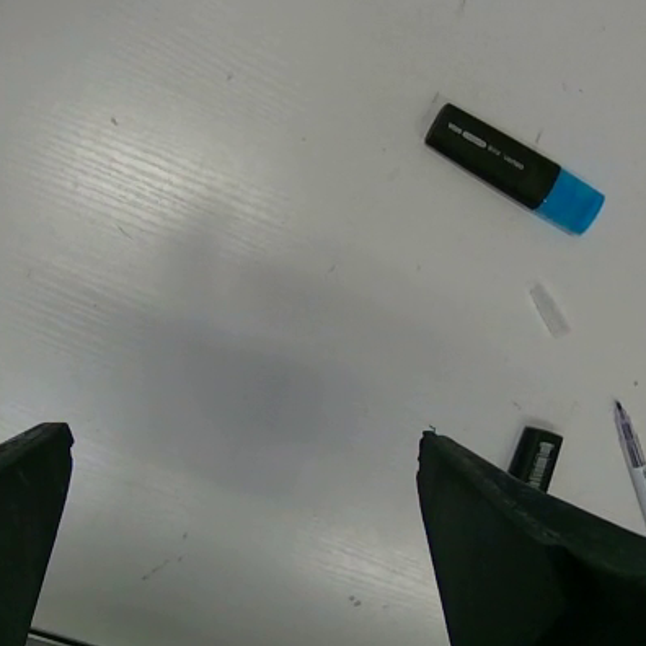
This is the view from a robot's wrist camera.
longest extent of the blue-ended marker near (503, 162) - 4.1 in
